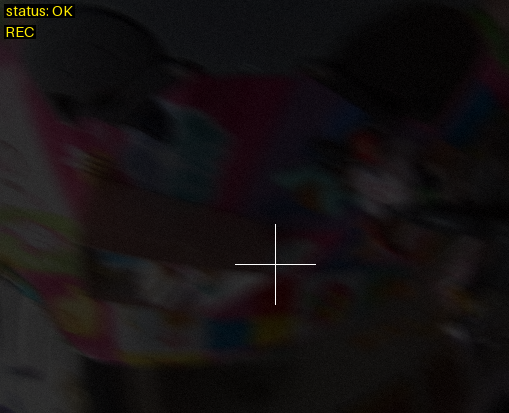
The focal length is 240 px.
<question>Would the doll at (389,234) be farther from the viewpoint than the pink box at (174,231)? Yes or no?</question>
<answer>yes</answer>
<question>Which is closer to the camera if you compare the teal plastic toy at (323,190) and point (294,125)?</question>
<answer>point (294,125)</answer>
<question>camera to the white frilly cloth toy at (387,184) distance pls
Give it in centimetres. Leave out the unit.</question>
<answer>19.5</answer>
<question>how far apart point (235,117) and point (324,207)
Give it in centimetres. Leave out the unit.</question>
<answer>13.0</answer>
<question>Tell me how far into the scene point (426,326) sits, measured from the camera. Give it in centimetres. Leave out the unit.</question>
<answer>131.5</answer>
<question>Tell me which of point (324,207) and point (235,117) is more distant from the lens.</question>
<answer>point (324,207)</answer>
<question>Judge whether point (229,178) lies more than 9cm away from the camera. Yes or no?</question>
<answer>yes</answer>
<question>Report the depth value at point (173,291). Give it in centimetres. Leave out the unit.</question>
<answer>23.3</answer>
